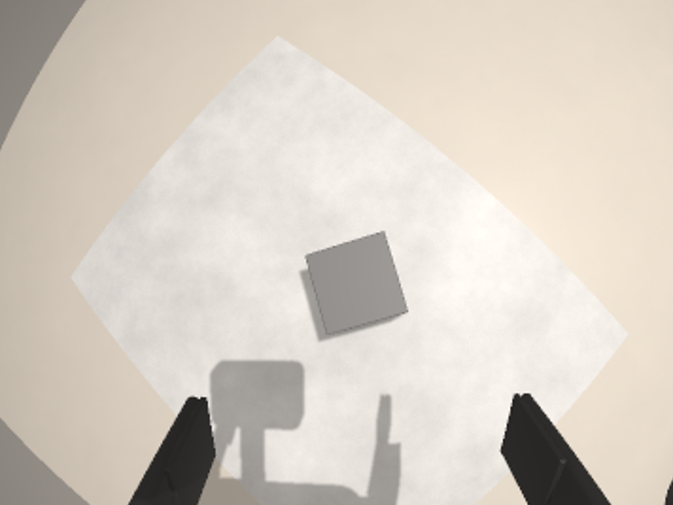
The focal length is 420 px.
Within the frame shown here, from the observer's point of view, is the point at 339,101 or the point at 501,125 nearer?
the point at 501,125

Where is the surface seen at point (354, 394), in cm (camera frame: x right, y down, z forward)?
(1.6, 12.0, 34.1)

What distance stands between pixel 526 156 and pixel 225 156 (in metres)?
0.282

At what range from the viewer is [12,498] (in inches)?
45.03

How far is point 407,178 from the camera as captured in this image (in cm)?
36.2

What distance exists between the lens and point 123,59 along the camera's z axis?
0.438 meters

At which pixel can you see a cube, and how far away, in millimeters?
(356, 282), 295 millimeters

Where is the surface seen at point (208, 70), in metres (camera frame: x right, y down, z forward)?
(-0.136, -0.199, 0.413)

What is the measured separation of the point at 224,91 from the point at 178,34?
11.8 cm

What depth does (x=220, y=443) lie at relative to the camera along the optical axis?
1.152 feet

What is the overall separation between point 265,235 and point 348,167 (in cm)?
9.6

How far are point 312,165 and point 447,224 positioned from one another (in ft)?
0.428

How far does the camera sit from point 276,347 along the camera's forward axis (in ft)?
1.171

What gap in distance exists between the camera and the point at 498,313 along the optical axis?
0.333 m

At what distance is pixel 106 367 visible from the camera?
0.381m

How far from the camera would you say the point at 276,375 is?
35.3cm
